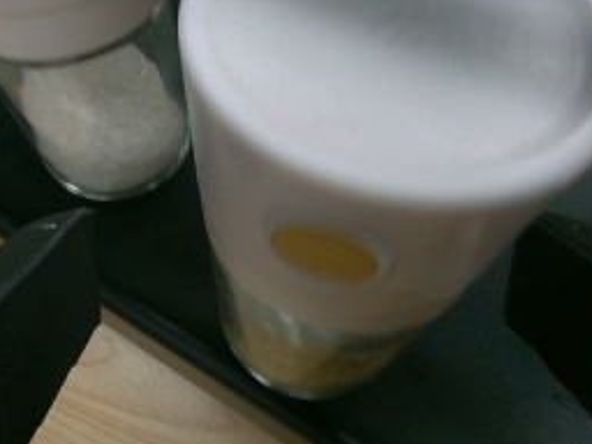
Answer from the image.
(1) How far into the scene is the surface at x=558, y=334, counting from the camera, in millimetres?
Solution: about 84 mm
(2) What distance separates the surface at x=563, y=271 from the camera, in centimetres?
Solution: about 8.2 cm
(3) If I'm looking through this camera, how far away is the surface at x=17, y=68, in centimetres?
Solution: about 12.8 cm
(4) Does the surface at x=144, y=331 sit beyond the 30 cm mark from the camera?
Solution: no
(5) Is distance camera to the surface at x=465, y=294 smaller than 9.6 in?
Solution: yes
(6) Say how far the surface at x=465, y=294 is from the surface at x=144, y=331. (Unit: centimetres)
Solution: about 11.6 cm
